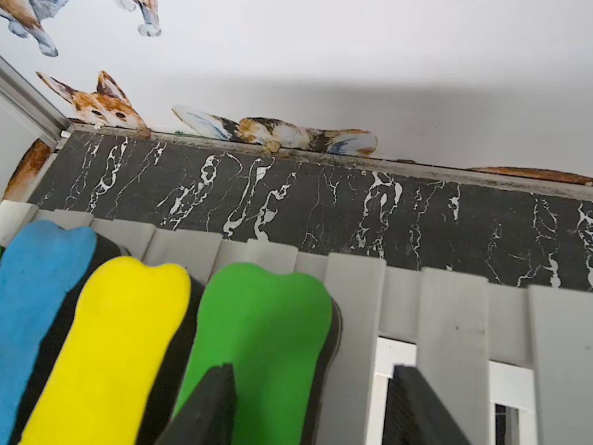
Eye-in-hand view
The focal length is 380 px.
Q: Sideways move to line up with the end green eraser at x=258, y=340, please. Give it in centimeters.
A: 1.6 to the left
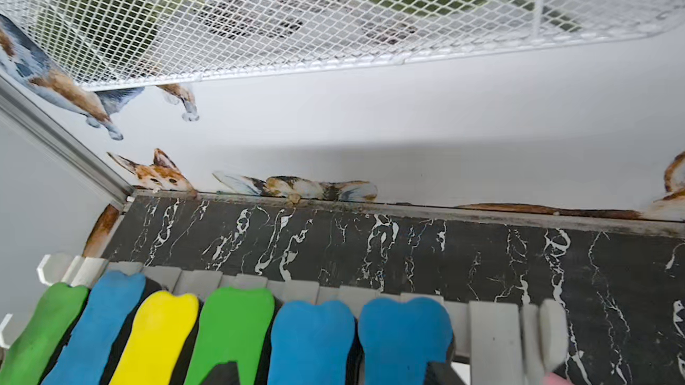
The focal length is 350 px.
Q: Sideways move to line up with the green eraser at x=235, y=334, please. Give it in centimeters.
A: 4.6 to the left
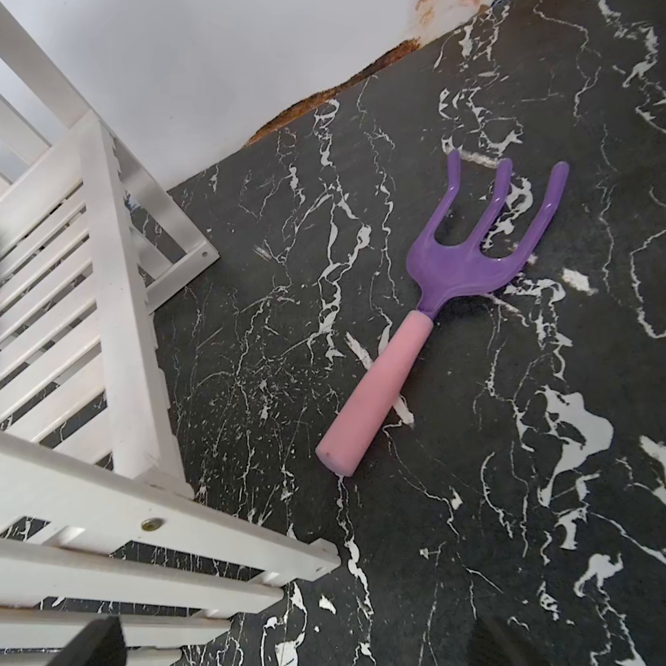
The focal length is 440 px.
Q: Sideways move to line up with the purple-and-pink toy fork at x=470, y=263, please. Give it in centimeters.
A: 10.6 to the right
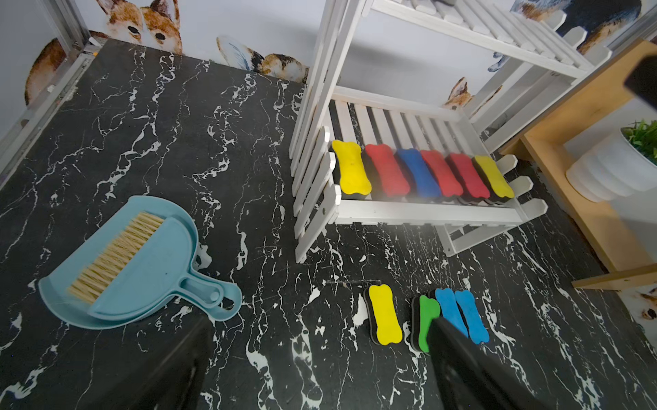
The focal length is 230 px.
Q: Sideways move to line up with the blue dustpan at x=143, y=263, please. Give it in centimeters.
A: 21.0 to the left
